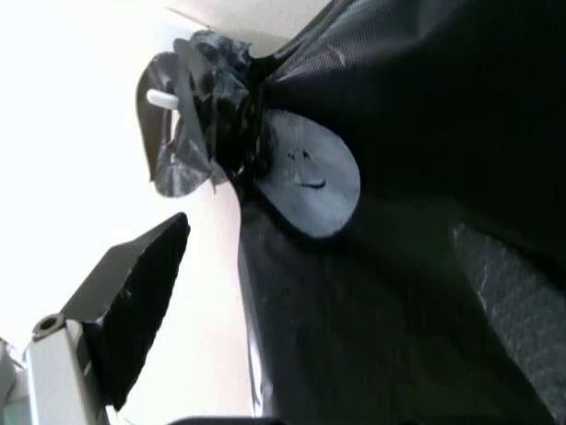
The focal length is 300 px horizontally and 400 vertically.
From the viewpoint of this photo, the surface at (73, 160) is 34 cm away.
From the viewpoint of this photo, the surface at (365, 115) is 15 cm away.
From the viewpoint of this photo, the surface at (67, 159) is 34 cm away.
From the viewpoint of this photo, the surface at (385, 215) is 16 cm away.
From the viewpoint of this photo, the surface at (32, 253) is 45 cm away.
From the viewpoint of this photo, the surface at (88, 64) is 26 cm away.
